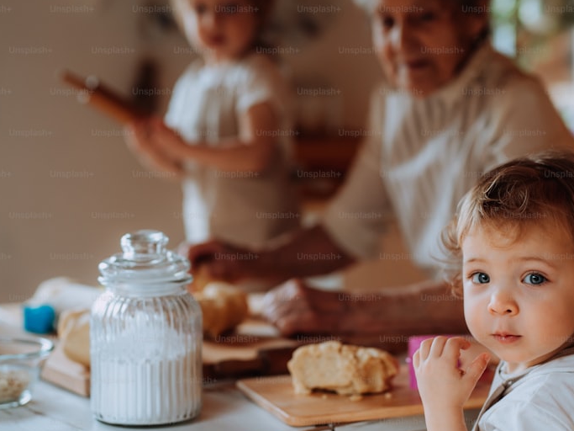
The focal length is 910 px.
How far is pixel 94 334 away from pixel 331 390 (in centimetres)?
26

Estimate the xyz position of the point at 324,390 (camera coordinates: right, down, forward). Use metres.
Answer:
(0.04, 0.19, 1.01)

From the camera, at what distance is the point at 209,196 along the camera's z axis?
2.24 meters

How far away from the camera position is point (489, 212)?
835 mm

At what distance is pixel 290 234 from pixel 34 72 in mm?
1204

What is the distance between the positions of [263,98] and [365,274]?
2.21 feet

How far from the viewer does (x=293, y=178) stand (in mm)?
2955

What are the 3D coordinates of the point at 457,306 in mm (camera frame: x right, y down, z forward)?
(246, 131, 1303)

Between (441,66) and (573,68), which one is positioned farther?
(573,68)

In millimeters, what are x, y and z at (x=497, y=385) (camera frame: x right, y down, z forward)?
(205, 165, 875)

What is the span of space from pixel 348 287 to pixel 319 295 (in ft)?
3.78

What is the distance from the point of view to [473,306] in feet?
2.74

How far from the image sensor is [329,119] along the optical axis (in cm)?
333

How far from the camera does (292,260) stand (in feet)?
5.98

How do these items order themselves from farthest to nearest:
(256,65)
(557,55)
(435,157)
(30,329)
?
(557,55) > (256,65) > (435,157) > (30,329)

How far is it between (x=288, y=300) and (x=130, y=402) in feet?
1.44

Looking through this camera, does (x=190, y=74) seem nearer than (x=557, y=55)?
Yes

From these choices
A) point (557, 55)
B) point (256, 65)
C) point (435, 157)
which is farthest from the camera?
point (557, 55)

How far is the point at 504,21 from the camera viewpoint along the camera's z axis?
352 centimetres

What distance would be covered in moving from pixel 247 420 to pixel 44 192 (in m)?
2.09

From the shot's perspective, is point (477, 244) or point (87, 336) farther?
point (87, 336)

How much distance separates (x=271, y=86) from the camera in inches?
82.7

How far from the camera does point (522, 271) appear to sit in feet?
2.68
